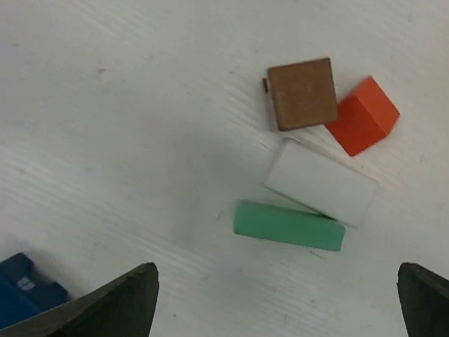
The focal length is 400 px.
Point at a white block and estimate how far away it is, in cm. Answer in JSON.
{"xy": [320, 183], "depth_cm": 22.8}
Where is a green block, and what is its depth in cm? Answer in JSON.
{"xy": [289, 225], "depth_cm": 21.2}
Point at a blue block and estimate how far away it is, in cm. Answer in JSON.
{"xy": [8, 292], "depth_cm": 20.0}
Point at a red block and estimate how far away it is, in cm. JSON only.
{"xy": [362, 116], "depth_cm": 21.7}
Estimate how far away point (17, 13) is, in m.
0.204
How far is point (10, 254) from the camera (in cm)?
22.4
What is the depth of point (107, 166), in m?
0.221
